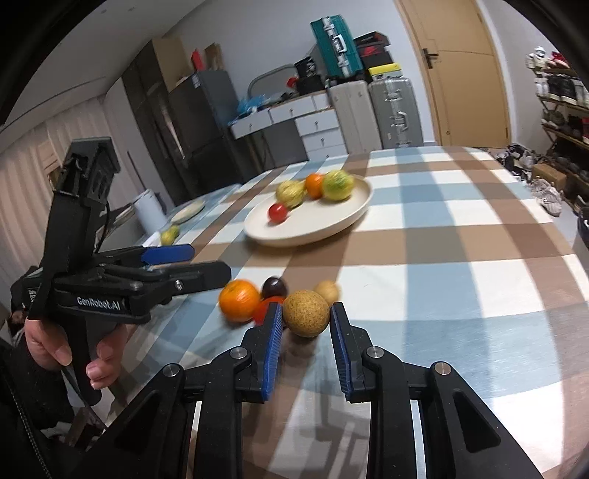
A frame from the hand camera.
Give the depth of the spot at pixel x=339, y=240 relative to the camera. Tell me briefly. Answer: I'd estimate 275 mm.
Given 220 mm, is the brown fruit @ x=306, y=313 nearer the camera than that? Answer: yes
Which object lies further away from the lens, the spot at pixel x=333, y=126 or the plate @ x=353, y=217? Tell me briefly. Answer: The spot at pixel x=333, y=126 lies farther out.
Quick sanity check: the spot at pixel x=267, y=107 more than 900 mm out from the camera? Answer: yes
Guess how far the spot at pixel x=287, y=127 is from the lens. Tell me briefly. Answer: Roughly 2302 mm.
So how far away from us is the spot at pixel x=378, y=254 in this picture? Tell me briefly. Answer: The camera is 232 mm from the spot at pixel x=378, y=254.
Which one is more in the foreground, the spot at pixel x=434, y=241 or the spot at pixel x=135, y=120? Tell me briefly. Answer: Pretty sure it's the spot at pixel x=434, y=241.
What's the straight distance from the plate @ x=353, y=217 over to the spot at pixel x=339, y=240? Tell me briefly. Answer: ~33 mm
